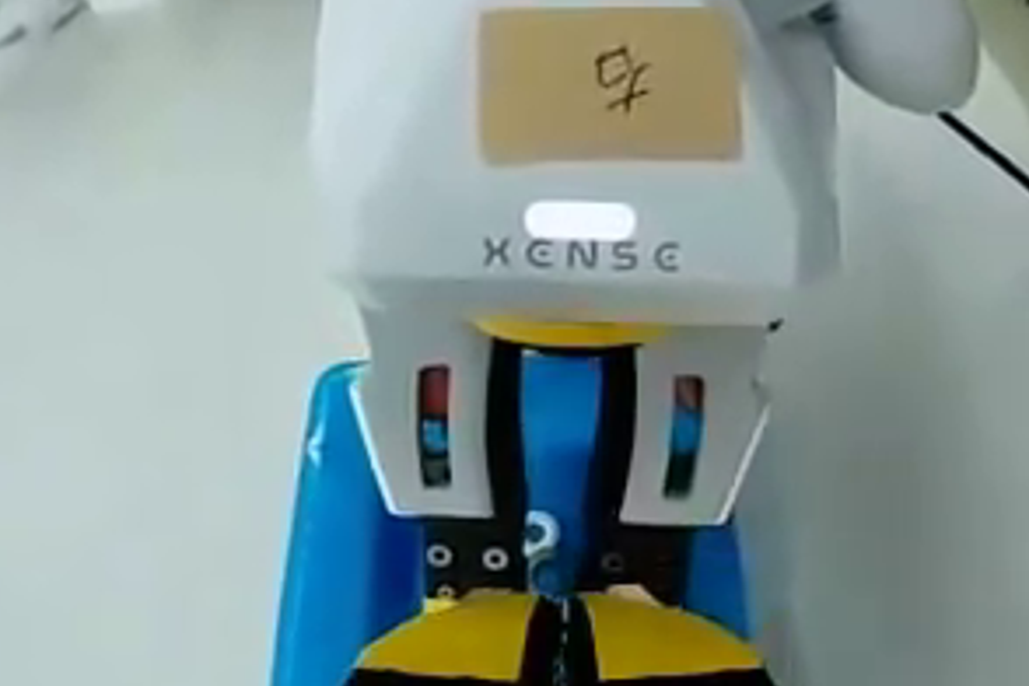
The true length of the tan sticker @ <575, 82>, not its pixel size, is 25 mm.
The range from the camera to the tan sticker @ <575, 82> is 69 mm.
